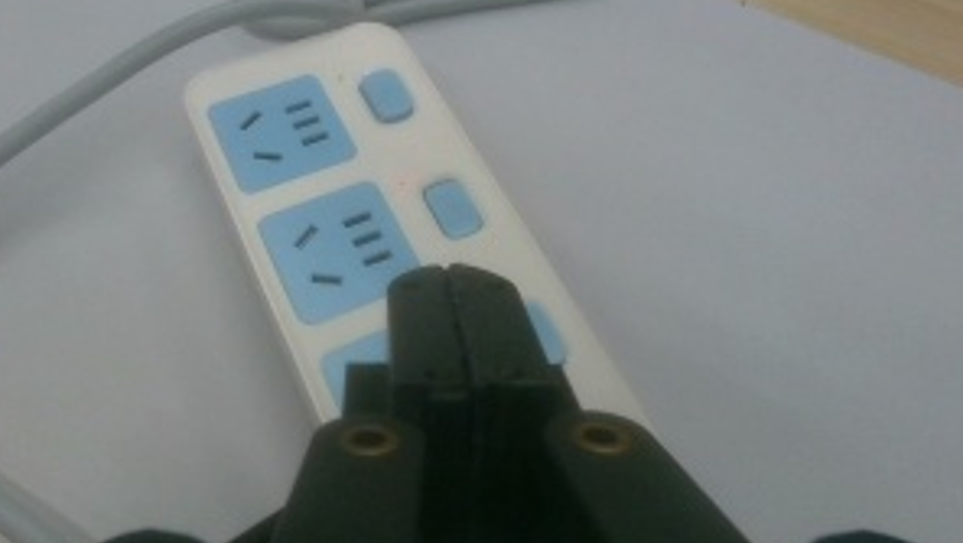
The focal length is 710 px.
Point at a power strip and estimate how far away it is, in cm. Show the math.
Location: (362, 196)
Opposite edges: (284, 337), (503, 196)
Apparent span = sqrt((503 - 284)**2 + (337 - 196)**2) = 260 px
Physical span ~ 7.0 cm
Depth = focal length * physical span / apparent span = 710 * 7.0 / 260 = 19.1 cm
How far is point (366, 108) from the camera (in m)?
0.206
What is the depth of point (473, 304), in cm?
10.7
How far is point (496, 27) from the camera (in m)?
0.263
